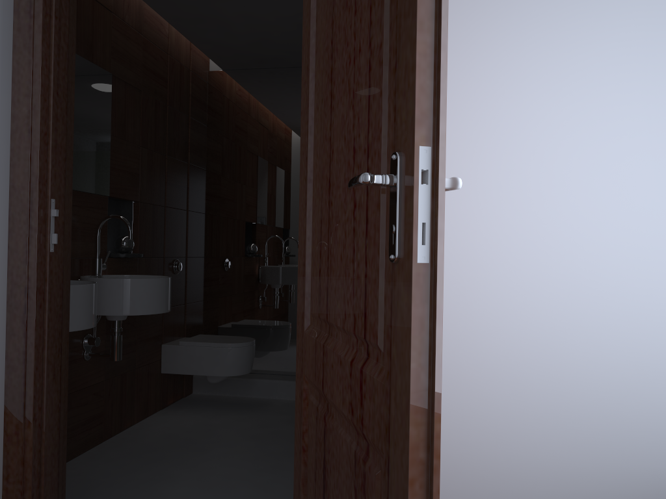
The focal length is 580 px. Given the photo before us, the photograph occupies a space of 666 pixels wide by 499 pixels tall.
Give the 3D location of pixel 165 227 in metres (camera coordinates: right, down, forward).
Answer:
(-1.05, -0.14, 3.60)

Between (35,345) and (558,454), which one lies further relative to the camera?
(35,345)

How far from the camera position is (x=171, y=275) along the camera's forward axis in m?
3.69

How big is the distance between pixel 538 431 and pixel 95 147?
2.44 metres

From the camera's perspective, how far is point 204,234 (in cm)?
419

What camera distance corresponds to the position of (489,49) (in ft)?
4.29

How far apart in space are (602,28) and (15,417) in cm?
167

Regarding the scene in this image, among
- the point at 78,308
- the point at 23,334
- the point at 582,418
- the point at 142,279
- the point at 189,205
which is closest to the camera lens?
the point at 582,418

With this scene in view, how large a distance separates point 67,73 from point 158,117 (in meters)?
2.01

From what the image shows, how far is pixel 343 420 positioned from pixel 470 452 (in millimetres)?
480

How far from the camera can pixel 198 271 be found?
409cm

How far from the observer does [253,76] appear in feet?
13.6

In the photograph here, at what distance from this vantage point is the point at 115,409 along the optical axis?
3081mm

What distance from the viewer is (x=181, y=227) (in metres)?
3.83

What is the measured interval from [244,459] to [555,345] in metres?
1.93

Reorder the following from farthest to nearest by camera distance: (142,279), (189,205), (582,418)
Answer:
1. (189,205)
2. (142,279)
3. (582,418)

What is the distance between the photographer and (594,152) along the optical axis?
126 centimetres

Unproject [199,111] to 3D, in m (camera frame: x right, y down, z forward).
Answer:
(-0.94, -0.98, 4.07)

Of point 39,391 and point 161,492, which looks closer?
point 39,391

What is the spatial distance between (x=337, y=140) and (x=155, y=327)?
9.17 ft

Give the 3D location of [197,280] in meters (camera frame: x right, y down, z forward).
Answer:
(-0.96, 0.22, 4.08)

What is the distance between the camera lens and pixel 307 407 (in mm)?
1226
